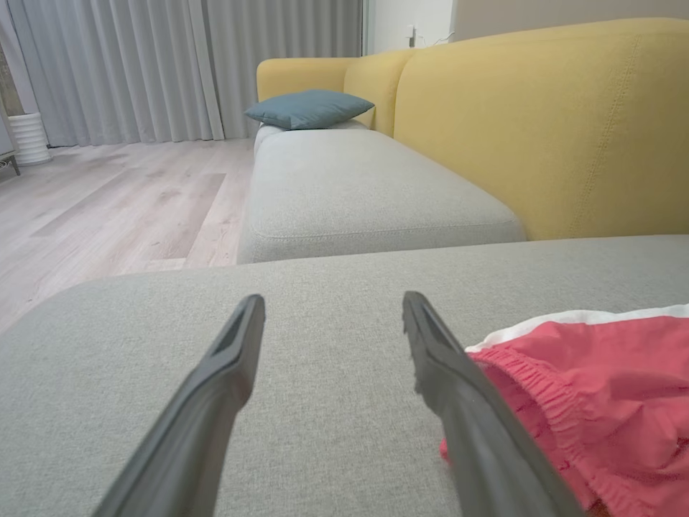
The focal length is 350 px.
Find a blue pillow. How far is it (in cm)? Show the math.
Position in the image: (317, 108)
Edges: (245, 112), (373, 106)
Apparent size = sqrt((373 - 245)**2 + (112 - 106)**2) = 128 px
Actual size ~ 65.0 cm
Distance from the camera = focal length * actual size / apparent size = 350 * 65.0 / 128 = 177.7 cm
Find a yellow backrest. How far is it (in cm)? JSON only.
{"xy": [582, 116], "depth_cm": 58.6}
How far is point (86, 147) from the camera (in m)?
3.276
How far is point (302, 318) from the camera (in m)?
0.336
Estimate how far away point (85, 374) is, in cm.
28.6
